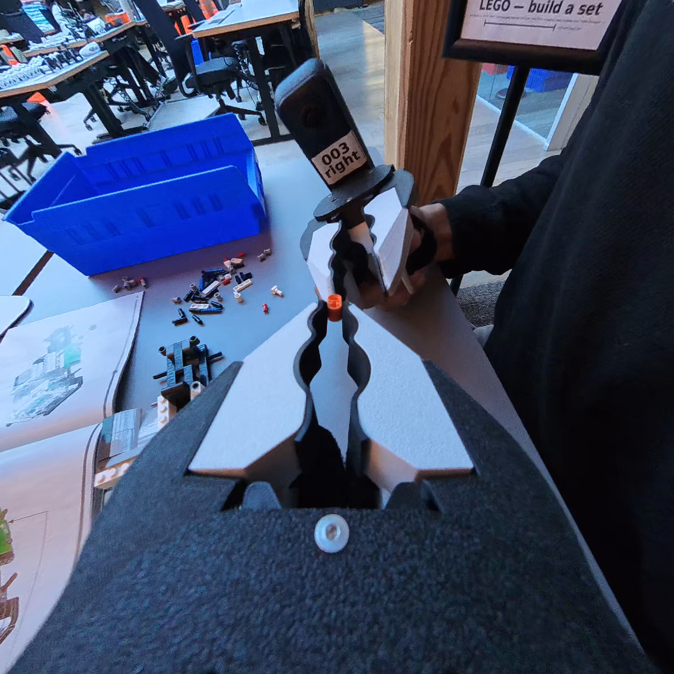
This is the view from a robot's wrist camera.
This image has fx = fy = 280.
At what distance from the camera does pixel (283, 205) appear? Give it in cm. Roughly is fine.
Close to 47 cm.
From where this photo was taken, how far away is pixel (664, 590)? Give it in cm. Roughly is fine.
The camera is 15 cm from pixel (664, 590).
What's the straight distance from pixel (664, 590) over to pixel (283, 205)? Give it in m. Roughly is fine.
It's about 0.54 m.
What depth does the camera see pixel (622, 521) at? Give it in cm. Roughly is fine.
Close to 17 cm.
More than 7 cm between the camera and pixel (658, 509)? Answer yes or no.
yes
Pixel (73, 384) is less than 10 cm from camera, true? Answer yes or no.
no
